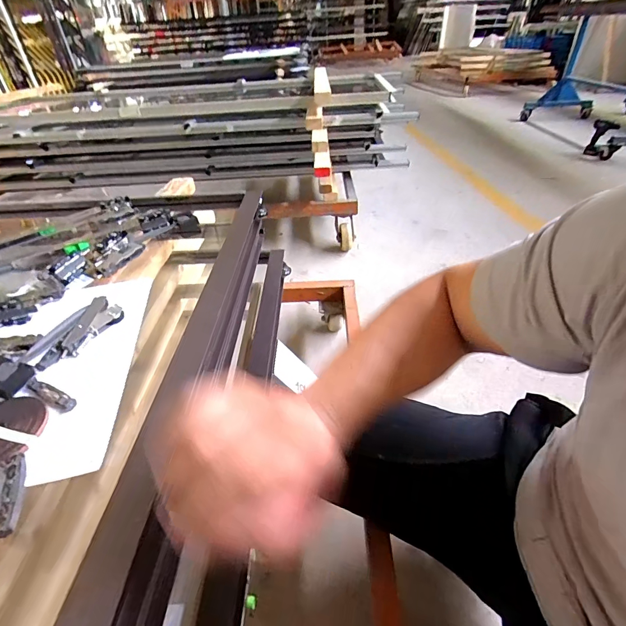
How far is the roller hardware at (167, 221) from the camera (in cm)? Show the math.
Edge pixels: (139, 223), (199, 223)
Physical span ≈ 10.8 cm
Apparent span = 199 - 139 = 60 px
Focal length ≈ 360 px
Distance = focal length × physical span / apparent span = 360 × 10.8 / 60 = 64.8 cm
